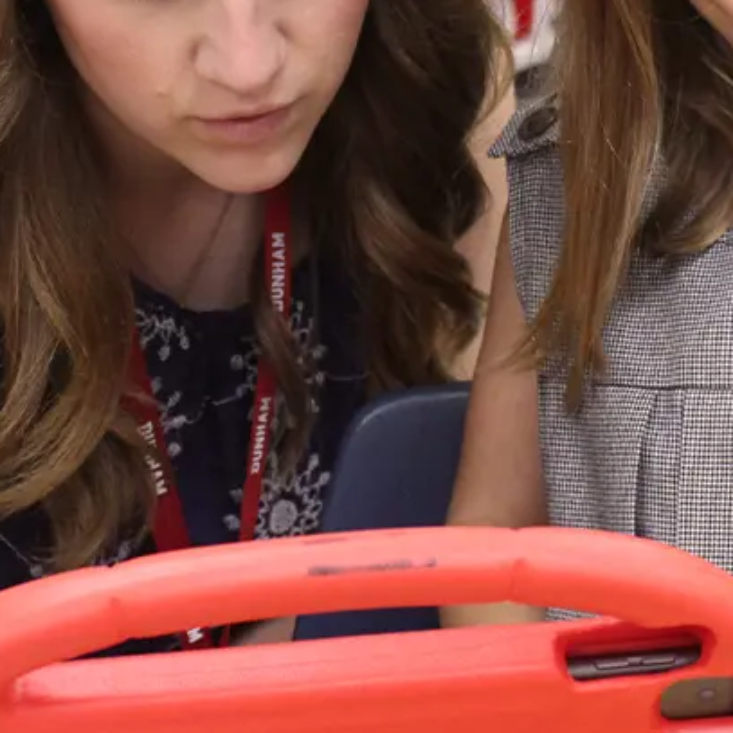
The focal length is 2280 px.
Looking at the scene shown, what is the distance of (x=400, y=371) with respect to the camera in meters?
1.41

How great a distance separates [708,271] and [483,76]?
0.68 ft

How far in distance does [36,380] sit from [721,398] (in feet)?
1.18

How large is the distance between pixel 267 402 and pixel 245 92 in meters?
0.32

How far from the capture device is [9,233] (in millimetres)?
1195

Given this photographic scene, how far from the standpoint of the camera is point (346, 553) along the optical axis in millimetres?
615

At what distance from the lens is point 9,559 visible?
4.27 feet

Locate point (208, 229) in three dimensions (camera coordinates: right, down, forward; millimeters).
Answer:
(-94, -81, 1352)

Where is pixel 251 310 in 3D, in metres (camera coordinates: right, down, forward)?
(-0.07, -0.03, 1.35)

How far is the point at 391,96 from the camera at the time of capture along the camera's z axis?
1.29 metres

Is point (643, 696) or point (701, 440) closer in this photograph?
point (643, 696)

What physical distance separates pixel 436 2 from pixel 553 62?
84mm

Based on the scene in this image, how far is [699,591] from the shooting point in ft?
2.07

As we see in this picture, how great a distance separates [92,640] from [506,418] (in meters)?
0.67

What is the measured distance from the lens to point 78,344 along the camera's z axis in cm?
120

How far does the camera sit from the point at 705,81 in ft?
3.94

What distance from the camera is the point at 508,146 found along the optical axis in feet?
4.17

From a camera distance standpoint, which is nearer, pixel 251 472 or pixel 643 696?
pixel 643 696

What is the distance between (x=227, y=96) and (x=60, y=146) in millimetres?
159

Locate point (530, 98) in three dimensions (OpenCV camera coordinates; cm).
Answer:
(9, -15, 128)
